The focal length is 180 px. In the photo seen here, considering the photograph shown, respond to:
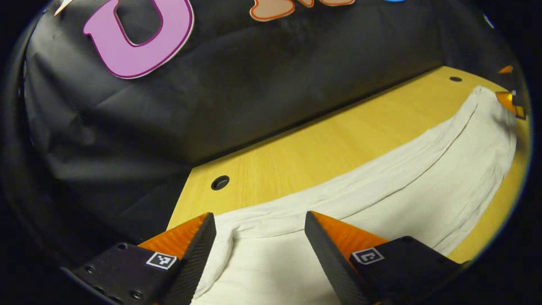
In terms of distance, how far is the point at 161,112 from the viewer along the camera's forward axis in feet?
1.209

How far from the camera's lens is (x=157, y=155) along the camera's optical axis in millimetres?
450

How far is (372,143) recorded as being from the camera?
1.089ft

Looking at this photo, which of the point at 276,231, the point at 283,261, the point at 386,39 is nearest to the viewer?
the point at 283,261

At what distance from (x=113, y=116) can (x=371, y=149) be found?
1.999 feet

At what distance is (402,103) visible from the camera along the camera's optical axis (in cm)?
39.0

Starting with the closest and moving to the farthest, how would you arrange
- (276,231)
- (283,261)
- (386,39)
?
1. (283,261)
2. (276,231)
3. (386,39)

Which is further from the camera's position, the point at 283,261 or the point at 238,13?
the point at 238,13

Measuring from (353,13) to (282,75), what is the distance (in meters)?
0.288

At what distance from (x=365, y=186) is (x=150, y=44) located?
51.0 centimetres

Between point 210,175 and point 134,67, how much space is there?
1.250 feet

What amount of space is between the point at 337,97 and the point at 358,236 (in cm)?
43.7

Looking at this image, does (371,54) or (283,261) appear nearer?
(283,261)

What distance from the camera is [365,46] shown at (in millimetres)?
356

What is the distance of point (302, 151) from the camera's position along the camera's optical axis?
1.365 feet

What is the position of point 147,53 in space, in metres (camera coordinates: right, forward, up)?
(-0.264, 0.263, 0.235)

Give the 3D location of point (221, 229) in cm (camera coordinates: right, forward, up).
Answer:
(-8.6, 29.5, -16.1)

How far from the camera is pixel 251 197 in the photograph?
0.352m

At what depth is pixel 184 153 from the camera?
1.557 ft

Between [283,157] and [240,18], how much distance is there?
0.372m

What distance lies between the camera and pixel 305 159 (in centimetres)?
38.5

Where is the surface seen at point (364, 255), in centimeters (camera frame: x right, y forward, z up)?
(4.9, 7.0, -6.2)
